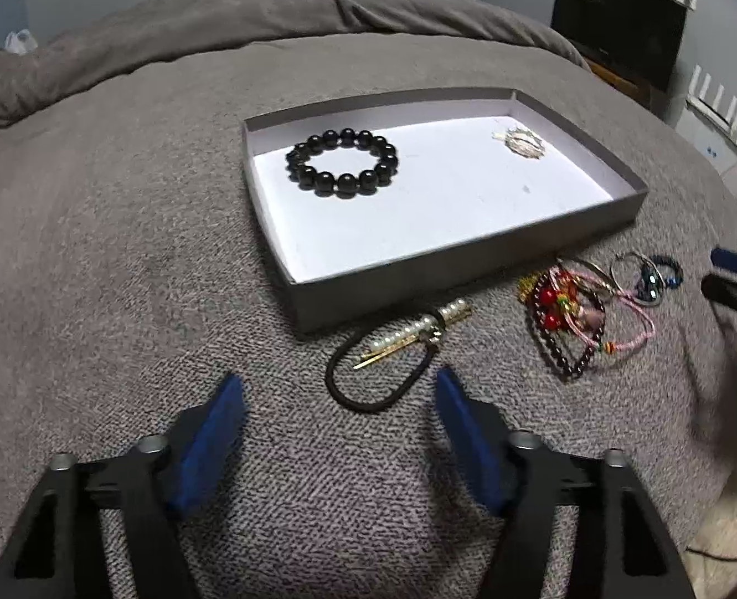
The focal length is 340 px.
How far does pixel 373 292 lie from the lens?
0.151m

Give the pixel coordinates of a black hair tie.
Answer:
(379, 368)

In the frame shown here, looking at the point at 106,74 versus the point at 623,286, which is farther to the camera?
the point at 106,74

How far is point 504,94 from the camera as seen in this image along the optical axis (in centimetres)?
30.3

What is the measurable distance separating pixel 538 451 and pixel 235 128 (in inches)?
13.52

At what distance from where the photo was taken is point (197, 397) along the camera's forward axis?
13.2 cm

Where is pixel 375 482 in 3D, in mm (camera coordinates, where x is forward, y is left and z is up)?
(117, -4, -70)

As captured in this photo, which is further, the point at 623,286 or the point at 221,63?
the point at 221,63

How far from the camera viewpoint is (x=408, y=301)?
169 mm

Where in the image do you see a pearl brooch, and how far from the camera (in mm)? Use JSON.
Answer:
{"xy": [521, 142], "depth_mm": 275}

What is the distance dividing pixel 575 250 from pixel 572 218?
4.1cm

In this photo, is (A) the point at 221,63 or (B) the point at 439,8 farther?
(B) the point at 439,8

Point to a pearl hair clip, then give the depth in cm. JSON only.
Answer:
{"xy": [417, 333], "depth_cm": 16.1}

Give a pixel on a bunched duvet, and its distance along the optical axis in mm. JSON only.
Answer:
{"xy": [229, 27], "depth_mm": 486}

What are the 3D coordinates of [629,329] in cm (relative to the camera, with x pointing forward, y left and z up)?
(16.3, -16.0, -1.9)

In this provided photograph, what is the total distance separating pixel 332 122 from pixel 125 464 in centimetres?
28.4

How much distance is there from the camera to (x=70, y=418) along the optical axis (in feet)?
0.373

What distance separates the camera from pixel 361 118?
0.273 m

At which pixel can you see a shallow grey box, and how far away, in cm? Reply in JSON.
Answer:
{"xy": [456, 277], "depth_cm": 16.8}

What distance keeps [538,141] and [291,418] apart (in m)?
0.318

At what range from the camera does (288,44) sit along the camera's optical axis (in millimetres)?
504

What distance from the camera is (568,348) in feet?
0.520

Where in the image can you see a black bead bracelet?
(343, 162)
